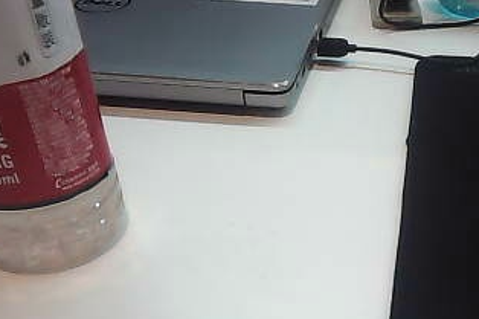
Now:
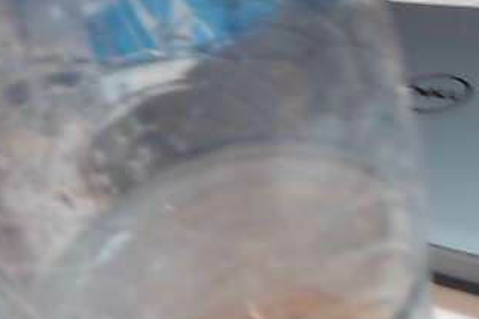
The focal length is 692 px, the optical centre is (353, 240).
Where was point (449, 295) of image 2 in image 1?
[120, 109]
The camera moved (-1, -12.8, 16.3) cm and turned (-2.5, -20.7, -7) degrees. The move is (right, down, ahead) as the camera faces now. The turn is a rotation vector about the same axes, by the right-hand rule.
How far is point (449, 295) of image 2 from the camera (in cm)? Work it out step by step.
In image 1: (120, 109)
Lens distortion: small
With the camera's turn undone = (120, 109) rotated by (2.5, 20.7, 7) degrees = (395, 73)
Parallax in y = 73 - 295 = -222 px
Pixels from centre = 73 - 240 = -167 px
Depth = (focal length * move down - pixels from centre * move ahead) / parallax = (692 * (-12.8) - (-167) * 16.3) / (-222) = (-8857.6 - (-2722.1)) / (-222) = -6135.5 / (-222) = 27.6 cm
